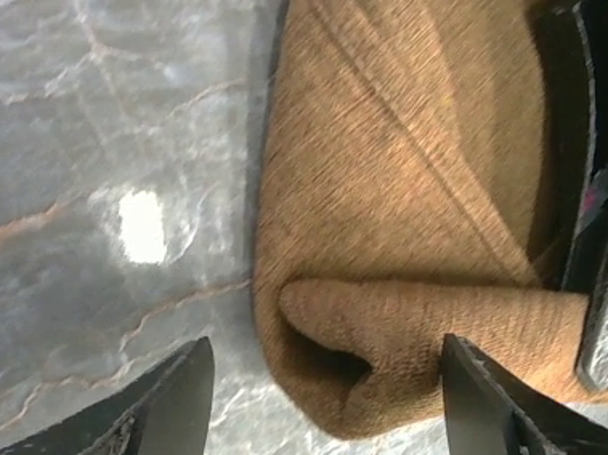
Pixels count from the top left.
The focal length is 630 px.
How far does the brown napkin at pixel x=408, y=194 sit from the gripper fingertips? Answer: 0.05m
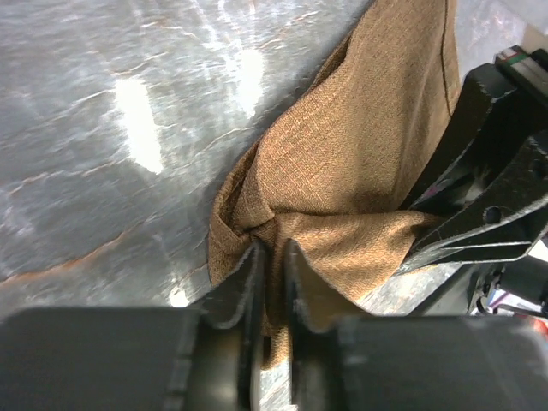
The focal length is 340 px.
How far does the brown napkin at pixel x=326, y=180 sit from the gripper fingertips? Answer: 0.05m
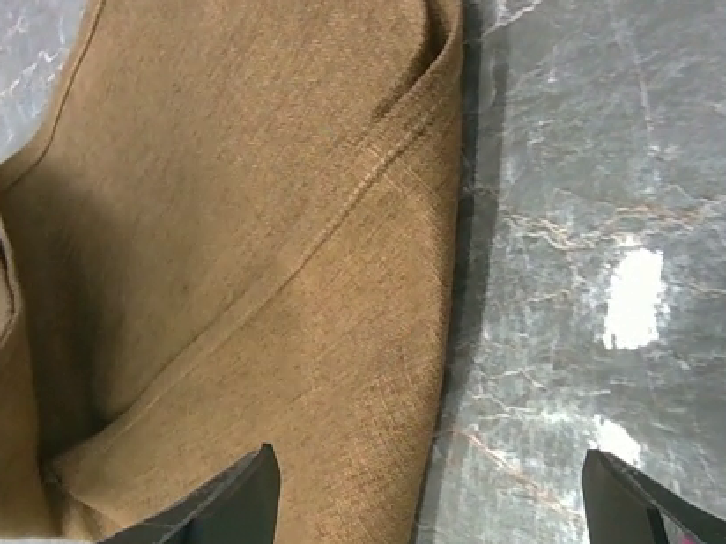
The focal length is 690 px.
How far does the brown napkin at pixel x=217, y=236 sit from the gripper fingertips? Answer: 0.16m
